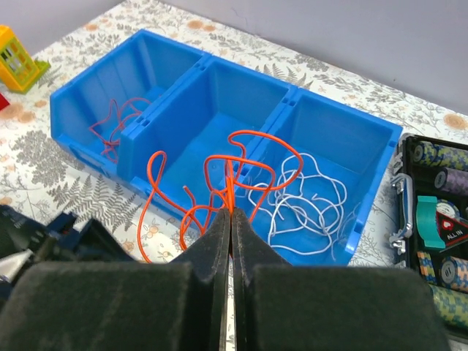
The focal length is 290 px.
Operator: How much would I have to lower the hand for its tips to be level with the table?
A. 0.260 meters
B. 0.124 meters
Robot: A
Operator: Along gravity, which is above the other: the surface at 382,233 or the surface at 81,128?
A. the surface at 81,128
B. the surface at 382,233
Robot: A
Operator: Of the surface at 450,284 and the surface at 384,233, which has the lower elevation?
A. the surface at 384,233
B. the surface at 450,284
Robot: A
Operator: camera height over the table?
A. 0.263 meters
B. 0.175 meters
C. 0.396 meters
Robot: C
